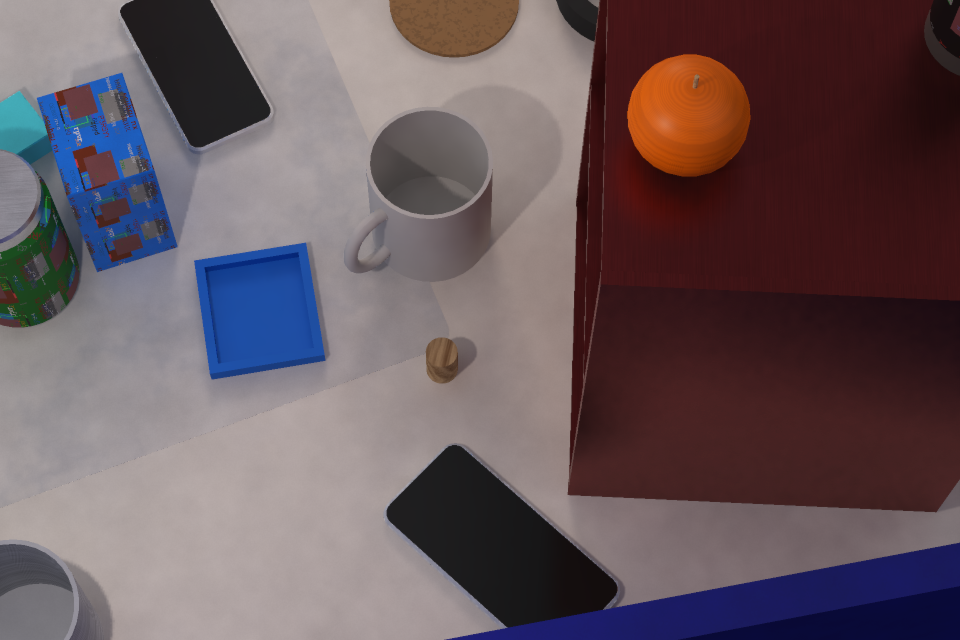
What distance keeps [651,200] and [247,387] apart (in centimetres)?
43.0

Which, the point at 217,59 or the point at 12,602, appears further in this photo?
the point at 217,59

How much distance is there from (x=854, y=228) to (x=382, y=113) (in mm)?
516

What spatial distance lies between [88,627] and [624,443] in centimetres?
36.4

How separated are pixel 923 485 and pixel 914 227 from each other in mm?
302

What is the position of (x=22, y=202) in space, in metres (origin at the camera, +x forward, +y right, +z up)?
(1.283, -0.303, 0.078)

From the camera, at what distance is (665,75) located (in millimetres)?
1015

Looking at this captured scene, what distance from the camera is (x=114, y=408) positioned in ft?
4.482

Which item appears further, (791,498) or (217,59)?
(217,59)

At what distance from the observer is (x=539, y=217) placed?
1431mm

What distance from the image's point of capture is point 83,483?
1.343m

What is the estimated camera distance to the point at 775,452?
1.247 meters

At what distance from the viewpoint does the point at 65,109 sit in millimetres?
1326

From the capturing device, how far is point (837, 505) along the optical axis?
133.7 cm

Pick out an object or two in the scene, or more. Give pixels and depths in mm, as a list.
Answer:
- phone (495, 544): 1320 mm
- mug (426, 182): 1437 mm

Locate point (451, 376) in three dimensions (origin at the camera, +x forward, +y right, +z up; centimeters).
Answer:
(137.0, -2.0, -4.0)

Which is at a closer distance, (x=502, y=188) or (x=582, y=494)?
(x=582, y=494)

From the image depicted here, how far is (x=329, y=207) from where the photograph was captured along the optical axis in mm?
1432
